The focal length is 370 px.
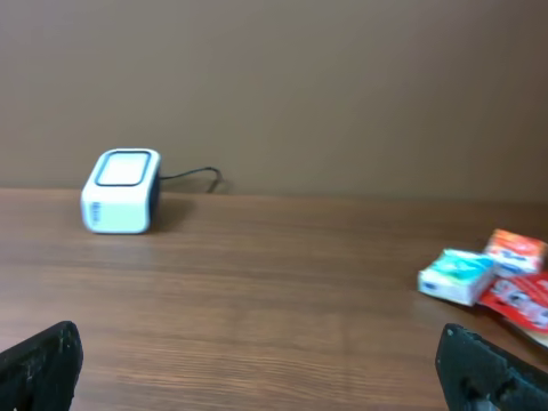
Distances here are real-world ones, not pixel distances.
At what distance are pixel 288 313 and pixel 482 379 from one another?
0.307 m

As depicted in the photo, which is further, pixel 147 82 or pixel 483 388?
pixel 147 82

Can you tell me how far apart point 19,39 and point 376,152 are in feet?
1.949

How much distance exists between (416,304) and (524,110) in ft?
1.267

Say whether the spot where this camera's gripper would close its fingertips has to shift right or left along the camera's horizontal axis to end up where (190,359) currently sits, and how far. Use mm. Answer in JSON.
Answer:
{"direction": "left", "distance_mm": 69}

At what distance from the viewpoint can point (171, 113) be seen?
0.599 m

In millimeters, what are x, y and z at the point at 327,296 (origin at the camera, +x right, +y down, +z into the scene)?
(57, 97, 401)

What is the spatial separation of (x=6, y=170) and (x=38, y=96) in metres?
0.164

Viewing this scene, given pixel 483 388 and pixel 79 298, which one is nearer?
pixel 483 388

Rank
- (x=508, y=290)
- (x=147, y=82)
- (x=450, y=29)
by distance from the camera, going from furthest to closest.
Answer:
(x=147, y=82), (x=450, y=29), (x=508, y=290)

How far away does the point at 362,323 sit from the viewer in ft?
1.196

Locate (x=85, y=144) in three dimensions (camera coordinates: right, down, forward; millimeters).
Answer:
(-328, -106, 627)

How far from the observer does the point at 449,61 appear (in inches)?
21.65

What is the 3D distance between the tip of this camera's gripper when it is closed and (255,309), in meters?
0.294

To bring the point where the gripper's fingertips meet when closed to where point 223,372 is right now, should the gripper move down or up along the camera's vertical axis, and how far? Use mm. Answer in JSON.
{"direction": "down", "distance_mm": 106}

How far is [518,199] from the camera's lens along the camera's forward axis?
634 mm

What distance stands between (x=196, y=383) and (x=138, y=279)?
0.541 feet

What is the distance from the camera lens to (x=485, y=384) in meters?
0.077

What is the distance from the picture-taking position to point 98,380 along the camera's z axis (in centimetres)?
29.6

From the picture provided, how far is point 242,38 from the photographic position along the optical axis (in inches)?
21.60

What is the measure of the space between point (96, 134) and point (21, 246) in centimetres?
22.7

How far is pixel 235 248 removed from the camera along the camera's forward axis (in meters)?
0.483

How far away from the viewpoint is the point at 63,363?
8.4 cm

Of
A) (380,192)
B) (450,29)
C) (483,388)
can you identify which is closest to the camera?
(483,388)

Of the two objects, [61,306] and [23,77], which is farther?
[23,77]

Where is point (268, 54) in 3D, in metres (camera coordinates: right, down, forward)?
(-0.008, -0.228, 0.556)

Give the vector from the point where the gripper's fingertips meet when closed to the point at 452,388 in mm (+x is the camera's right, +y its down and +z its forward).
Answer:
(47, 9, -5)
